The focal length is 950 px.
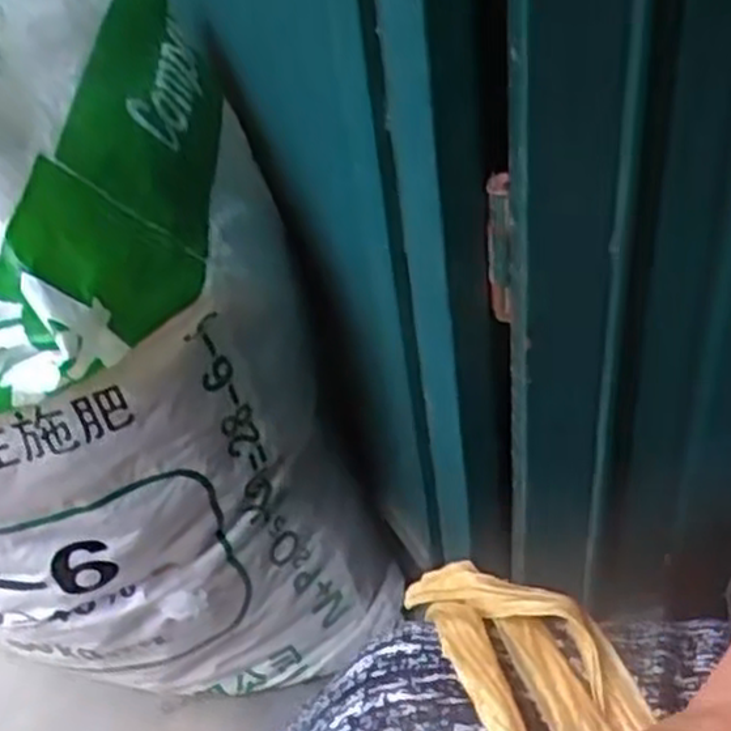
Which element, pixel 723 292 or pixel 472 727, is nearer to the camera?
pixel 472 727

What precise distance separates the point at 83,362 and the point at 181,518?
7.15 inches

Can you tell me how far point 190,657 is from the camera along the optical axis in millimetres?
751

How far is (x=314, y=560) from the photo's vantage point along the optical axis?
0.783 meters

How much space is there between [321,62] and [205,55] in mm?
194

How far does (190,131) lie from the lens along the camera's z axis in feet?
2.299

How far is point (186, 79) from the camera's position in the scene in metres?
0.727

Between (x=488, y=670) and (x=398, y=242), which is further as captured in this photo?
(x=398, y=242)

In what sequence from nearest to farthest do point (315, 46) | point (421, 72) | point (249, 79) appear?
1. point (421, 72)
2. point (315, 46)
3. point (249, 79)

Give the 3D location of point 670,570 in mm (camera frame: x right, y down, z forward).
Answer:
(233, 156, 695)

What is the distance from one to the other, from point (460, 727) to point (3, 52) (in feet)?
1.580

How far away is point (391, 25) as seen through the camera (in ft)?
1.601

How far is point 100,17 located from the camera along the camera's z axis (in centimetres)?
68.9

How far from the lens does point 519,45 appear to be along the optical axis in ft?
1.477

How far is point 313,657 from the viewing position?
2.616 ft

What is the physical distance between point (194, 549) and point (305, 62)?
33.9cm

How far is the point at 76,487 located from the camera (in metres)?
0.630

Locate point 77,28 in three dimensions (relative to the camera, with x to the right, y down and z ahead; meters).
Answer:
(-0.178, -0.209, 0.674)

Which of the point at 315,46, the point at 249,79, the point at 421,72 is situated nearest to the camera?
the point at 421,72

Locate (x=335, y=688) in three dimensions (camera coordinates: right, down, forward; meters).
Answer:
(-0.013, 0.138, 0.399)

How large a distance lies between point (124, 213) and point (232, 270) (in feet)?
0.247

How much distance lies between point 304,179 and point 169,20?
0.161 m

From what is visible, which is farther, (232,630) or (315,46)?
(232,630)
